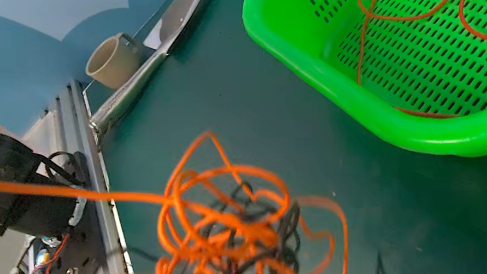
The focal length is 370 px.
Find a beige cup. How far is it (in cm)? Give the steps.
Location: (113, 63)
Edge pixels: (98, 81), (133, 39)
Size in pixels = sqrt((133 - 98)^2 + (81 - 39)^2) = 55 px
Physical size: about 7.9 cm
Depth = focal length * physical size / size in pixels = 370 * 7.9 / 55 = 53.1 cm
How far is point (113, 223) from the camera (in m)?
0.443
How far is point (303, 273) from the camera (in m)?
0.287
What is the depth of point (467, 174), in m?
0.261
